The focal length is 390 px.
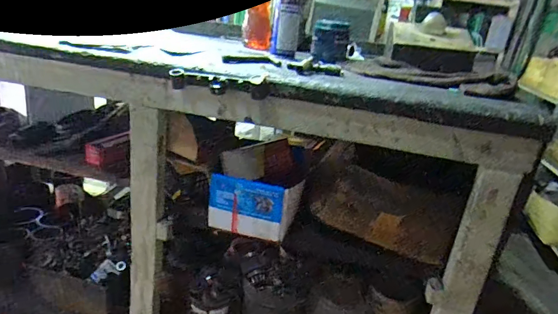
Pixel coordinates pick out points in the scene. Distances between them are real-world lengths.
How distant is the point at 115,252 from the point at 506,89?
1.07 m

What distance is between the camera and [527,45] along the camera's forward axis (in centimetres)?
232.5

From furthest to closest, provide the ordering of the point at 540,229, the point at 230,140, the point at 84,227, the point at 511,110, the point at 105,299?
1. the point at 540,229
2. the point at 84,227
3. the point at 105,299
4. the point at 230,140
5. the point at 511,110

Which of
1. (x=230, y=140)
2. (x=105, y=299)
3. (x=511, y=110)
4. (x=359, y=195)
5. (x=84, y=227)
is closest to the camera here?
(x=511, y=110)

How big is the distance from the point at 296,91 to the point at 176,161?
1.168 feet

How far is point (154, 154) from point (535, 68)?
2142 mm

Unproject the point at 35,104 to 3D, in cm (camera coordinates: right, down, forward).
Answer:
(-77.0, -16.6, 123.3)

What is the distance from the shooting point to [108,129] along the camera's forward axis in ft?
4.03

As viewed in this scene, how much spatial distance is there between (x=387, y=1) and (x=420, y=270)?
123.4 centimetres

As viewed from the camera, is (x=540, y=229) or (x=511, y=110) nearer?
(x=511, y=110)

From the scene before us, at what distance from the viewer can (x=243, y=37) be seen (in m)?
1.12

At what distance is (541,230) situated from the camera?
1.77m

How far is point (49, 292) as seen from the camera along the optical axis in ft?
3.47

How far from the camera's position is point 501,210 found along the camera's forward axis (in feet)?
2.45

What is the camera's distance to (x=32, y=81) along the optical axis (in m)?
1.20

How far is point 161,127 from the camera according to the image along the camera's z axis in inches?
34.66

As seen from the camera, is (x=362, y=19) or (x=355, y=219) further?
(x=362, y=19)

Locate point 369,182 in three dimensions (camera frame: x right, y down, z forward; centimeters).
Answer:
(19.8, 5.5, 84.9)

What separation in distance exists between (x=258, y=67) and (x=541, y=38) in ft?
6.62

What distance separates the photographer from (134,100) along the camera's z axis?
83.9cm

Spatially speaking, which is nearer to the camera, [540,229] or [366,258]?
[366,258]

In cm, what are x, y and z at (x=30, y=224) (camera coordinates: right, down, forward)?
(-80.0, 21.7, 125.2)

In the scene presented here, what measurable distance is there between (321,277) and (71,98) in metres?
0.98
